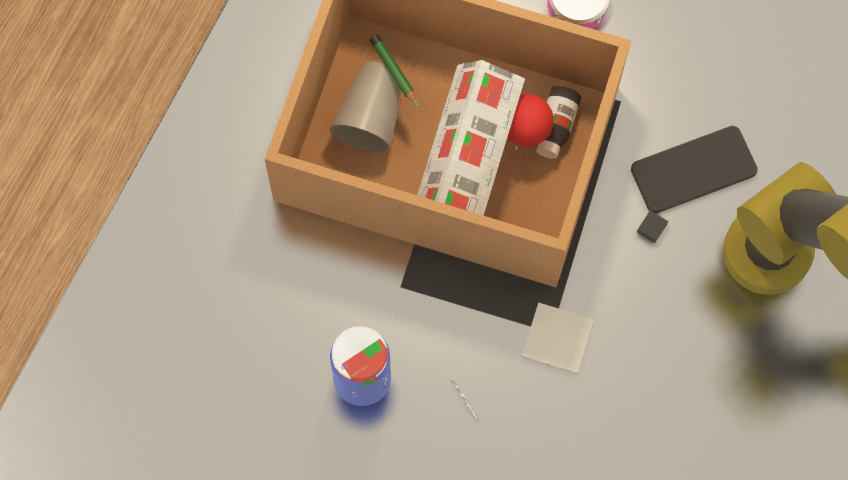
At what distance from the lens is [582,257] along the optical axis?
2722 mm

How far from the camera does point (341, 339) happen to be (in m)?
2.54

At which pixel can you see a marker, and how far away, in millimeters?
(393, 68), 2703 millimeters

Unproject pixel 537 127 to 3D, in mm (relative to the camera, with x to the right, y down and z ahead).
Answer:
(150, -148, 2674)

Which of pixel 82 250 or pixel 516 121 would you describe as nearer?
pixel 516 121

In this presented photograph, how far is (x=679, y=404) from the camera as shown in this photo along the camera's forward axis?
2663 millimetres

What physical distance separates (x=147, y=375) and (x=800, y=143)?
3.078 feet

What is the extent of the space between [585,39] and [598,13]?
15.9 cm

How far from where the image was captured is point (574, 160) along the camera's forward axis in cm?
275.9

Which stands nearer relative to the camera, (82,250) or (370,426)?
(370,426)

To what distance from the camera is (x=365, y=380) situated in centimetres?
252.9

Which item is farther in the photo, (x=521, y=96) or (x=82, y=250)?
(x=82, y=250)

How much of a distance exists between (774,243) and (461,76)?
1.546 feet

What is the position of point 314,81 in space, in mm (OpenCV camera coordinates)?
(-146, -211, 2697)

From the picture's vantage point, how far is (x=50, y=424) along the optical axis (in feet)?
8.70

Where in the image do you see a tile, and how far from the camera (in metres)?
(557, 338), 2.684 metres

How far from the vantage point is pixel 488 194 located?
8.657 ft

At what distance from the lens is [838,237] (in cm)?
232.5

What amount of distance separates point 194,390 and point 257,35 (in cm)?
50.9
